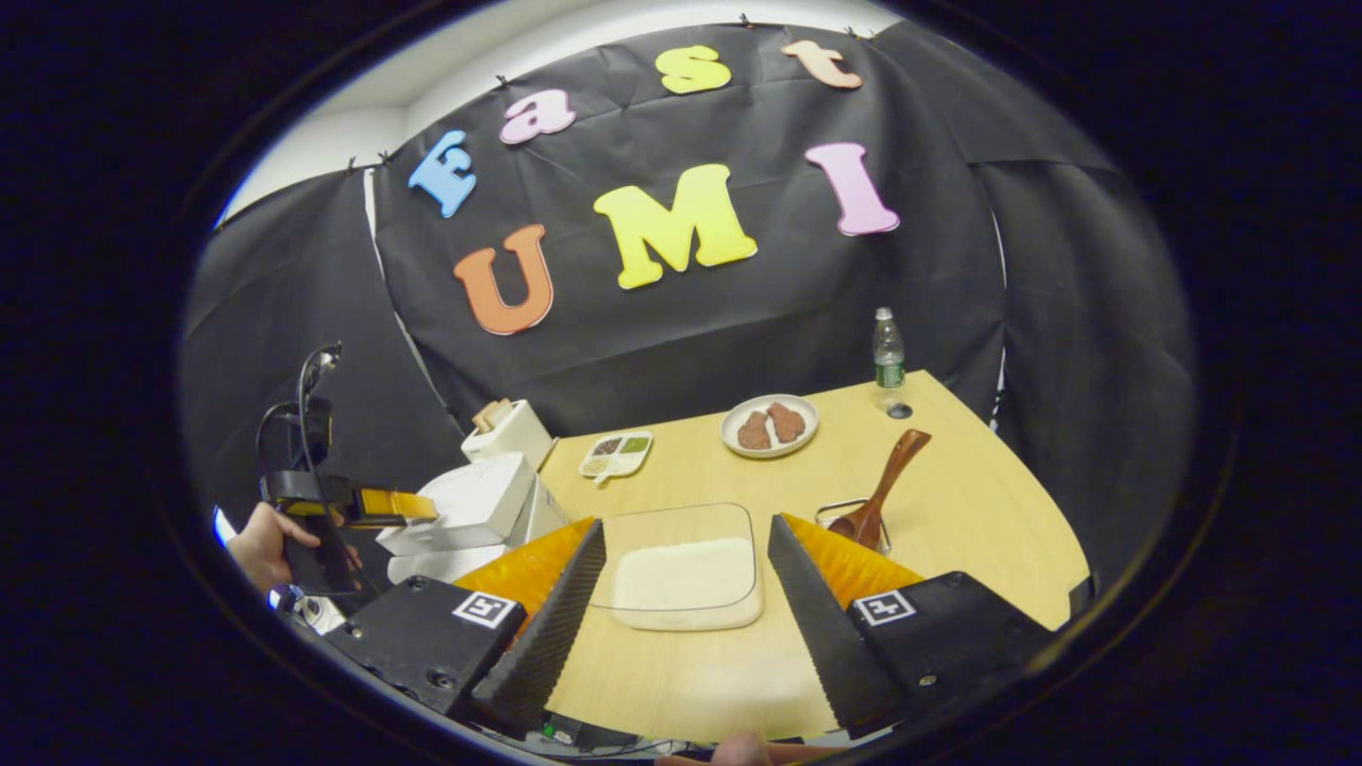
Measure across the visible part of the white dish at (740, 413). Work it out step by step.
True span ≈ 21.0 cm
Opposite edges: (722, 438), (818, 414)
Span in the image = √((818 − 722)² + (438 − 414)²) = 99 px
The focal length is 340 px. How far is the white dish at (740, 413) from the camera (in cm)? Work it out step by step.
Depth = focal length × true span ÷ span in the image = 340 × 21.0 ÷ 99 = 72.1 cm
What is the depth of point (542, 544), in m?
0.113
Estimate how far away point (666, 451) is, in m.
0.734
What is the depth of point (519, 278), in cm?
81.6
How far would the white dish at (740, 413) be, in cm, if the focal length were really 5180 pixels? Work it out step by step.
Depth = focal length × true span ÷ span in the image = 5180 × 21.0 ÷ 99 = 1098.8 cm
